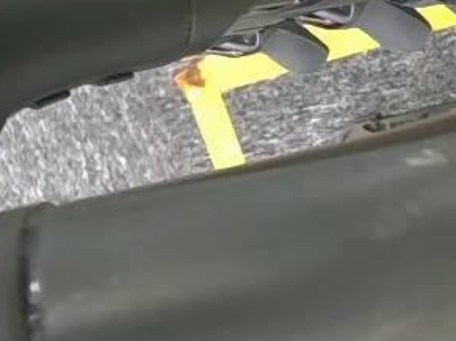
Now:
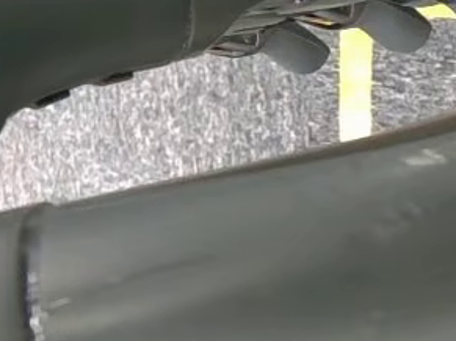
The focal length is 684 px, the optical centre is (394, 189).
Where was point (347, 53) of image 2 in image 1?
[210, 139]
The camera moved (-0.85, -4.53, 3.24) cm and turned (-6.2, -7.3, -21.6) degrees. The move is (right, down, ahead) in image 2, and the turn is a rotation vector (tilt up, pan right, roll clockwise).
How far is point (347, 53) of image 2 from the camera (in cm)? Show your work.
In image 1: (210, 139)
Lens distortion: small
Without the rotation = (210, 139) rotated by (6.2, 7.3, 21.6) degrees = (341, 19)
Disparity in y = 19 − 53 = -34 px
Pixels from centre = 19 − 189 = -170 px
Depth = (focal length × move down − pixels from centre × move ahead) / disparity = (684 × (-4.53) − (-170) × 3.24) / (-34) = (-3098.52 − (-550.8)) / (-34) = -2547.72 / (-34) = 74.9 cm
